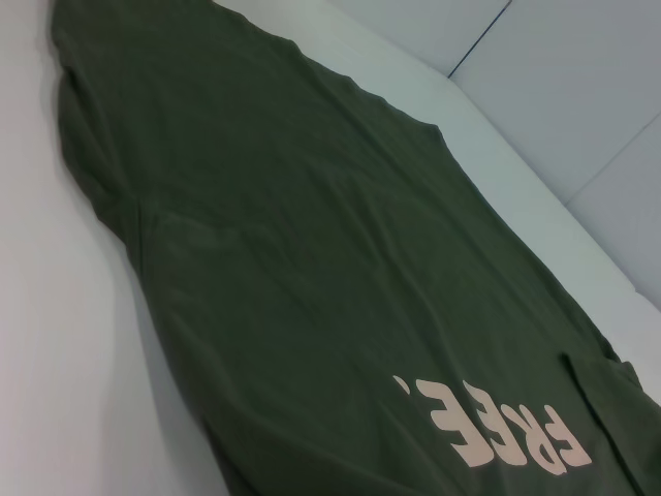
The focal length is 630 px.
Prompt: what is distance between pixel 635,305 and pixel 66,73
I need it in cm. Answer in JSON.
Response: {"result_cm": 76.3}

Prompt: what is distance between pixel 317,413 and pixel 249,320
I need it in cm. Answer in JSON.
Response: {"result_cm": 5.5}

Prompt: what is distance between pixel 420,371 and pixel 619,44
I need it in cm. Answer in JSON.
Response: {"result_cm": 89.4}

